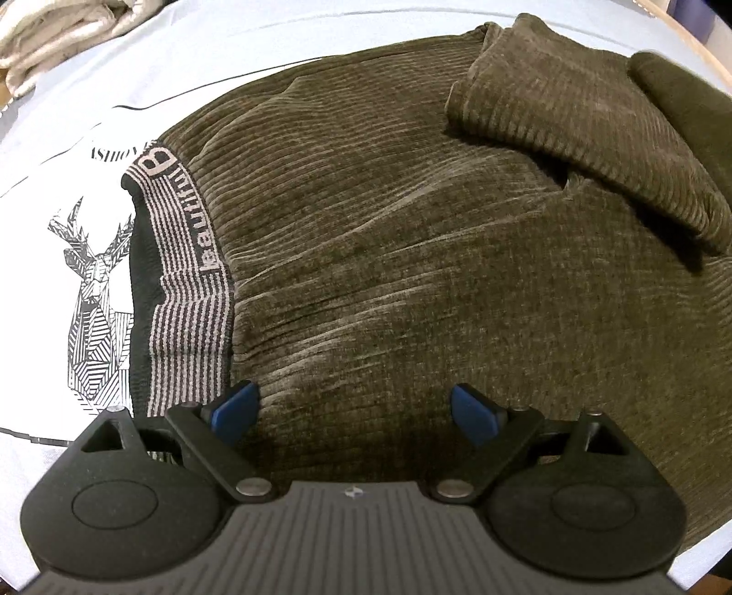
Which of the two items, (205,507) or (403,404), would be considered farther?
(403,404)

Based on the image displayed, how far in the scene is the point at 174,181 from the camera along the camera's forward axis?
18.4 cm

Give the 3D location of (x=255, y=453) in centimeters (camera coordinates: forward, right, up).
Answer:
(13.9, -4.7, -6.6)

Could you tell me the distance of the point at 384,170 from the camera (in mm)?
186

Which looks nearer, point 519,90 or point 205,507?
point 205,507

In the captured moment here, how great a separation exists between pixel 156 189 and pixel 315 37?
9.91 inches

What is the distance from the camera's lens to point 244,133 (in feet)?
0.632

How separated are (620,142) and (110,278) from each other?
36.7 cm

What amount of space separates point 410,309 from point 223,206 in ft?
0.390

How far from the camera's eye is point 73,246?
8.09 inches

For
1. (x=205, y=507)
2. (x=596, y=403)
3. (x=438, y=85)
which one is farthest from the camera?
(x=438, y=85)

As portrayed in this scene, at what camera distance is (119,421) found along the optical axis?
0.078 metres

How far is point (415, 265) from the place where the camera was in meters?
0.158

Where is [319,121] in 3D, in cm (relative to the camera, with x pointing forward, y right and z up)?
(20.3, -2.6, 12.4)

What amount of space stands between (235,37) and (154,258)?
12.95 inches

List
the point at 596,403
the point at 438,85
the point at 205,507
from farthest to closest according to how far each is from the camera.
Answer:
the point at 438,85 → the point at 596,403 → the point at 205,507

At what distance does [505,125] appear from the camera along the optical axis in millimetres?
182

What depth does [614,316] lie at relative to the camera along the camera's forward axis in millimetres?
150

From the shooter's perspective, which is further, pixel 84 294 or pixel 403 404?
pixel 84 294

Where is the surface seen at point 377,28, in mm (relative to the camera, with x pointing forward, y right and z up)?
(282, 20, 306)

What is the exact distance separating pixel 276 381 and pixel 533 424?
107mm

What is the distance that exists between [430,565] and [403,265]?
13.2 cm

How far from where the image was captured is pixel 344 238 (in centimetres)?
16.3
